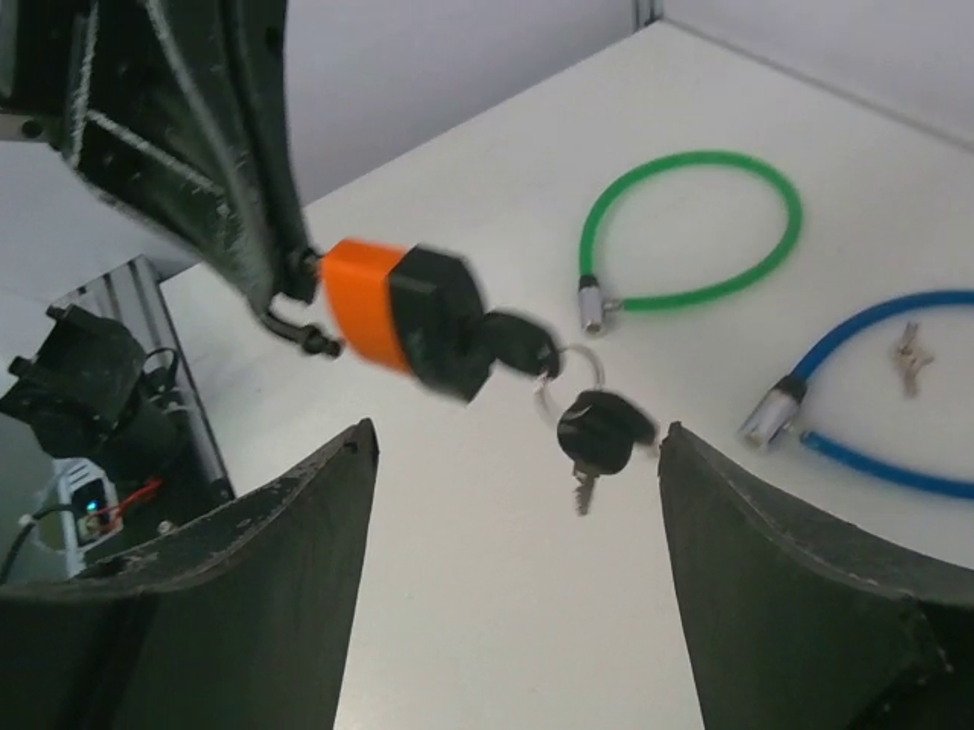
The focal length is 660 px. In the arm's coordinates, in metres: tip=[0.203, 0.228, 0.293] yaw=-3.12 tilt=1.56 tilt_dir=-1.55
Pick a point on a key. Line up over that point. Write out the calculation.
Key: pixel (513, 335)
Spot straight below the gripper: (631, 702)
Error right in the picture ≈ 0.000 m
Error up in the picture ≈ 0.028 m
Picture right, in the arm's axes = (cos(yaw), sin(yaw)) = (cos(-3.12), sin(-3.12)) = (-1.000, -0.022)
Picture up, in the arm's axes = (-sin(yaw), cos(yaw)) = (0.022, -1.000)
Move = error right * picture right + error up * picture up = 0.000 * (-1.000, -0.022) + 0.028 * (0.022, -1.000) = (0.001, -0.028) m
Goal = tip + move = (0.203, 0.228) + (0.001, -0.028) = (0.204, 0.200) m
Distance to move = sqrt(0.001^2 + (-0.028)^2) = 0.028 m
Lined up before moving (within 0.02 m)? 0.028 >= 0.02, so no
